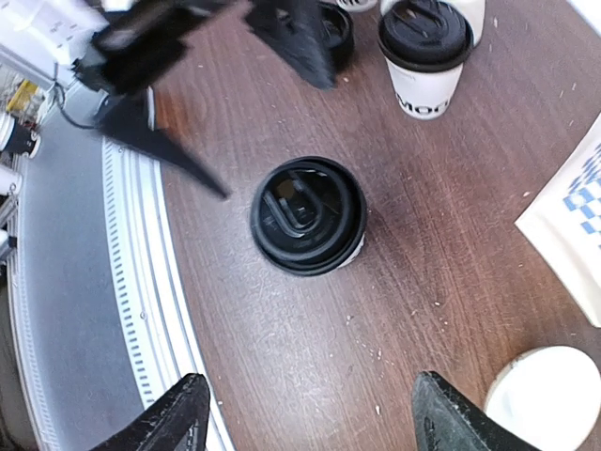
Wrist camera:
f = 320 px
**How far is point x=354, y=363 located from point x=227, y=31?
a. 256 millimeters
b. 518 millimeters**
b. 518 millimeters

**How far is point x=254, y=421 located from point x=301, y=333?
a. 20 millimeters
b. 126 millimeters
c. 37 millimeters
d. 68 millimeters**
b. 126 millimeters

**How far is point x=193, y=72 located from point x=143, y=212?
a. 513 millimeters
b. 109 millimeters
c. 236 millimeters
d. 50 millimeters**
c. 236 millimeters

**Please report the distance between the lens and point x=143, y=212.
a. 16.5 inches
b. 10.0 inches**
a. 16.5 inches

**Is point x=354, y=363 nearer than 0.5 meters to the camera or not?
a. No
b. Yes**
b. Yes

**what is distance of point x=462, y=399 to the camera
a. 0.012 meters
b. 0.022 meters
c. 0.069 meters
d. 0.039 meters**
c. 0.069 meters

